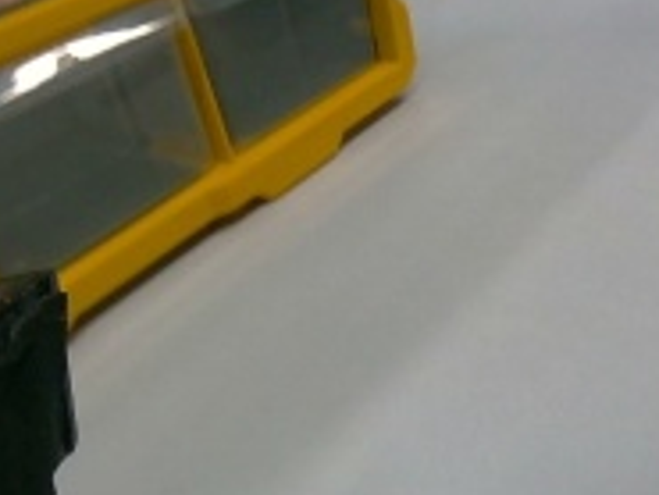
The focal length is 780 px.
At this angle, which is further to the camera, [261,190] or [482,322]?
[261,190]

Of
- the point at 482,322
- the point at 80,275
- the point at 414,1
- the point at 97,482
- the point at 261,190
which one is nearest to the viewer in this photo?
the point at 97,482

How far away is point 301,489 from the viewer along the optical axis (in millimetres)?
227

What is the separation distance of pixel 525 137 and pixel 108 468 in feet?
0.803

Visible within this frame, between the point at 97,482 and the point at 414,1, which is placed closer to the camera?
the point at 97,482

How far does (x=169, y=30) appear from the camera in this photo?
319 mm

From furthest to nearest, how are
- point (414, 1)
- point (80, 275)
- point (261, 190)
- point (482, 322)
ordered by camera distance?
point (414, 1)
point (261, 190)
point (80, 275)
point (482, 322)

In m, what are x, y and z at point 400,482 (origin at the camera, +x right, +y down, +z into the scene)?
(0.021, 0.068, 0.221)

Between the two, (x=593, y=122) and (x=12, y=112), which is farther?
(x=593, y=122)

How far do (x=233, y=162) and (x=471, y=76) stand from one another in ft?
0.552

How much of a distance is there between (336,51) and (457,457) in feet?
0.806

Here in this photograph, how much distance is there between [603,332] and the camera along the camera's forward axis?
0.253 m

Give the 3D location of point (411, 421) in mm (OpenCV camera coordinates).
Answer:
(26, 55, 240)

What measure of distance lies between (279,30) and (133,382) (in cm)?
18.2

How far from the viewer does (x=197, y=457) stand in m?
0.248

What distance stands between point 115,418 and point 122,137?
0.118m

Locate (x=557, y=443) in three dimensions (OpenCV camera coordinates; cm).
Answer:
(6.7, 5.7, 22.0)

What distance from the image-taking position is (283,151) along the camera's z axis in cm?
37.7

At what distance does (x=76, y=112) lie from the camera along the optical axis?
307 millimetres

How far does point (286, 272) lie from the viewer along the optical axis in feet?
1.064

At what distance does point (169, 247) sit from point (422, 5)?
327 mm

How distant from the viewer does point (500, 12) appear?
0.536 m

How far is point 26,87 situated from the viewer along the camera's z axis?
0.282 metres
